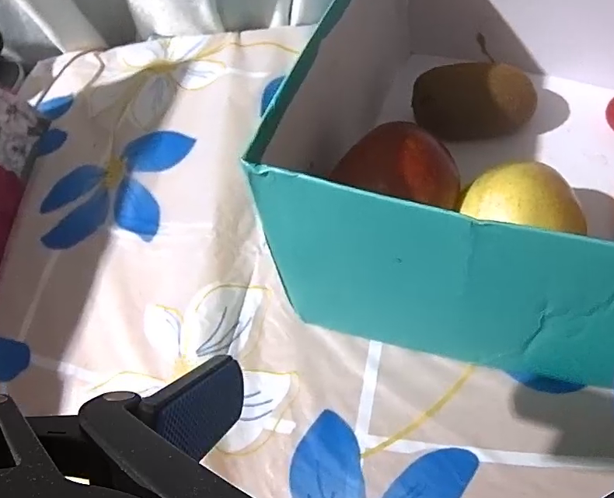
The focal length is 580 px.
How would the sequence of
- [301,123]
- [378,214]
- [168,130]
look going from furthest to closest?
[168,130], [301,123], [378,214]

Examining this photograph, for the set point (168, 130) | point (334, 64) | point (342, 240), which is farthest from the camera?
point (168, 130)

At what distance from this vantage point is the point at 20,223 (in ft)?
1.115

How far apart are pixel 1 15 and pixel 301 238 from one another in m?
0.373

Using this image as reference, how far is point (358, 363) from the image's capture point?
10.15 inches

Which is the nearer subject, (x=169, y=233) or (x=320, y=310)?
(x=320, y=310)

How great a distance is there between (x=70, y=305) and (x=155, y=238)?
6.1 centimetres

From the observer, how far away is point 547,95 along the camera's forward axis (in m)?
0.329

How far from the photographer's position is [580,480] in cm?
21.0

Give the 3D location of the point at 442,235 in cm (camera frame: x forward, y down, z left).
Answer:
(17.2, -0.4, -4.1)

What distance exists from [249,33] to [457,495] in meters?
0.337

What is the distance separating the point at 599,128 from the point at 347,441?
0.231m

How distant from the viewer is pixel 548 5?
29.7cm

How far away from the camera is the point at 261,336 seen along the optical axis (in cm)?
27.2

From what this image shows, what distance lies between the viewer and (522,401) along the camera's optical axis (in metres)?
0.234

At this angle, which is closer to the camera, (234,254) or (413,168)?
(413,168)

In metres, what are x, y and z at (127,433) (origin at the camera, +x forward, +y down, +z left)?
(0.089, 0.030, 0.030)

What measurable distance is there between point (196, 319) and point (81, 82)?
23.5 cm

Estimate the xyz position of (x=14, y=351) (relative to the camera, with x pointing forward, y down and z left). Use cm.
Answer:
(29.0, 5.7, 16.4)

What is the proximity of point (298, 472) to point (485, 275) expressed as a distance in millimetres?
119

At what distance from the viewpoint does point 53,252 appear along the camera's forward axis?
32.3cm

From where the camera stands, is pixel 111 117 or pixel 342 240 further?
pixel 111 117

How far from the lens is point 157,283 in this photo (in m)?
0.298
